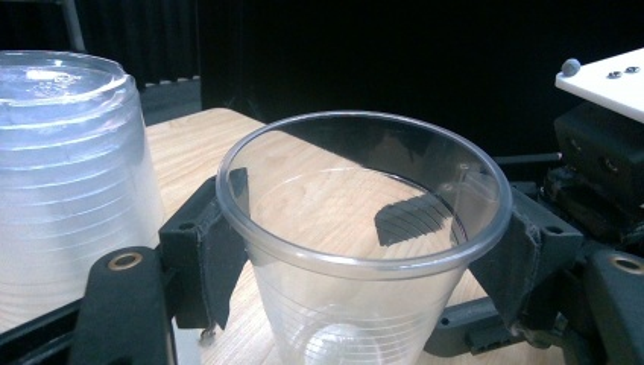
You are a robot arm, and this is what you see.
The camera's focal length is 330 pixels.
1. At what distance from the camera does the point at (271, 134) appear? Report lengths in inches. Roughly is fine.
4 inches.
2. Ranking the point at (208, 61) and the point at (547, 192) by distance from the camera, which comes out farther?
The point at (208, 61).
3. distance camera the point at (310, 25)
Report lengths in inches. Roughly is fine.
44 inches.
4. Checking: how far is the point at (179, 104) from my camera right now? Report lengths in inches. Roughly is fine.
81 inches.
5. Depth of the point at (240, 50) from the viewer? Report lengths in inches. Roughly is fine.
54 inches.
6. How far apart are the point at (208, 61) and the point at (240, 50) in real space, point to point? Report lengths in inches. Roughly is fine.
7 inches.
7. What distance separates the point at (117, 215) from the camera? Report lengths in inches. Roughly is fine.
4 inches.
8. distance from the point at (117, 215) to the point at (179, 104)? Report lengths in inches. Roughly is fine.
86 inches.
